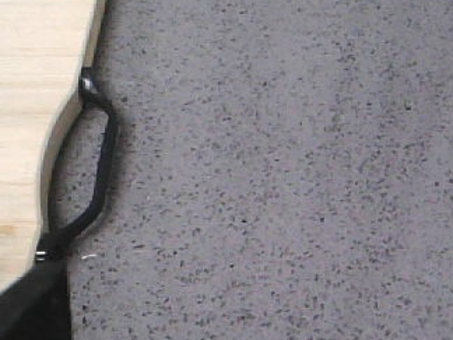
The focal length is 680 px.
Lateral offset, tool tip to the black handle, in centimeters? 9.7cm left
Teleop check — nudging the hand 6cm forward, would it still be short of the black handle? yes
